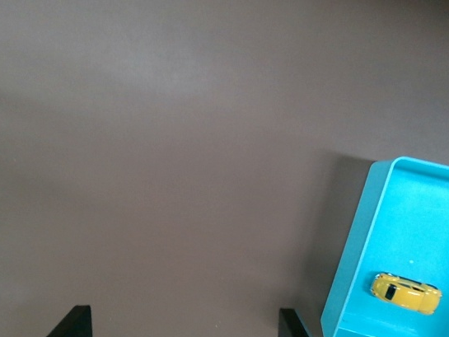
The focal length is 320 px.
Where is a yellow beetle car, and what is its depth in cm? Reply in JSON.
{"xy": [414, 296], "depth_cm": 50.3}
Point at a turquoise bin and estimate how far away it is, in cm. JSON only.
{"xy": [410, 227], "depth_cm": 52.8}
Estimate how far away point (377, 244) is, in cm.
54.0
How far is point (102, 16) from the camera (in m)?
0.550
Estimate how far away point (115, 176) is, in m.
0.589
